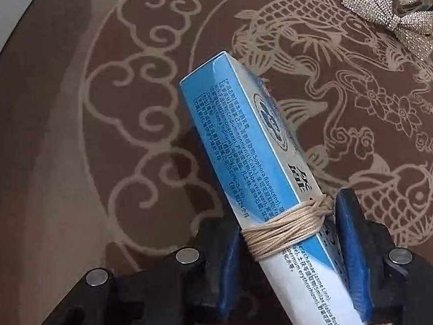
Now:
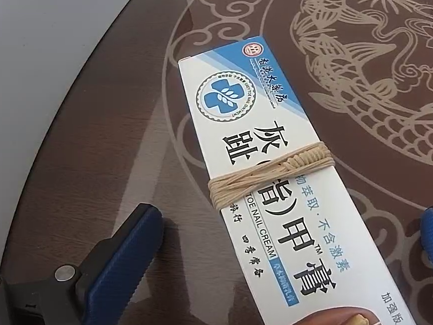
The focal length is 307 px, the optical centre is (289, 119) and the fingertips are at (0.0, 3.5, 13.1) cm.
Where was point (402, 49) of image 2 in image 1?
[333, 109]
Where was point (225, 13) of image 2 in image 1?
[147, 42]
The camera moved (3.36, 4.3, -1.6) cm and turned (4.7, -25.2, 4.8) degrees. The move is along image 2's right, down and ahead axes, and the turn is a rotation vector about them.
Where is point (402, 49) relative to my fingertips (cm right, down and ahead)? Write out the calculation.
Same point in image 1: (333, 109)
Lens distortion: too large to triangulate
Estimated depth ≈ 16.7 cm
Right of the camera ≈ 6.6 cm
Down from the camera ≈ -4.1 cm
From the fingertips = (right, down, depth) - fingertips = (6.6, -4.1, 16.7) - (0.0, 3.5, 13.1) = (6.6, -7.6, 3.6) cm
Would the fingertips close on that exact spot? no
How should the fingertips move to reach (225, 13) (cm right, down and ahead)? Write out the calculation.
Same point in image 1: (147, 42)
Lens distortion: noticeable, but triangulation still works here
Corrected for the turn = (147, 42) rotated by (-4.7, 25.2, -4.8) degrees = (288, 80)
Shift in y = 80 - 13 = 67 px
Pixels from centre = 80 - 119 = -39 px
Depth = (focal length * move down - pixels from centre * move ahead) / shift = (307 * 4.3 - (-39) * (-1.6)) / 67 = (1320.1 - 62.4) / 67 = 1257.7 / 67 = 18.8 cm
Right of the camera ≈ -4.2 cm
Down from the camera ≈ -6.8 cm
From the fingertips = (right, down, depth) - fingertips = (-4.2, -6.8, 18.8) - (0.0, 3.5, 13.1) = (-4.2, -10.3, 5.7) cm
Would the fingertips close on that exact spot? no
